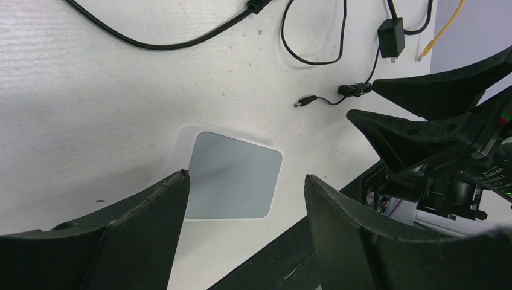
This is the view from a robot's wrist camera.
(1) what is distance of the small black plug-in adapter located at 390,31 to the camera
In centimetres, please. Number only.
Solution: 38.5
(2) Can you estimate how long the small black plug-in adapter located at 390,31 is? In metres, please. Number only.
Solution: 0.058
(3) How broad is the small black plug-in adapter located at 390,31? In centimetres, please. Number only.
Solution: 4.0
